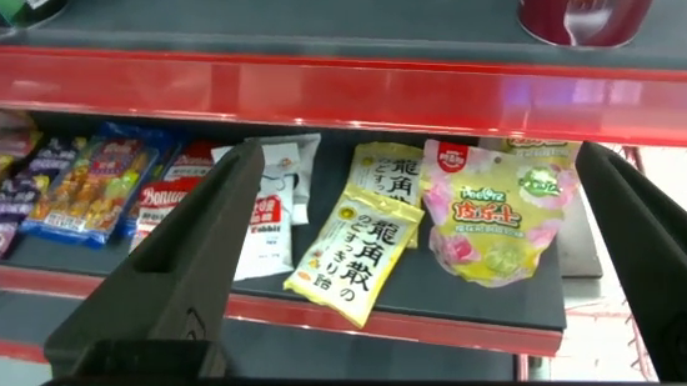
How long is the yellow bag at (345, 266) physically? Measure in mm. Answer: Around 185 mm
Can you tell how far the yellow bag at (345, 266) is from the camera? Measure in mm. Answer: Around 568 mm
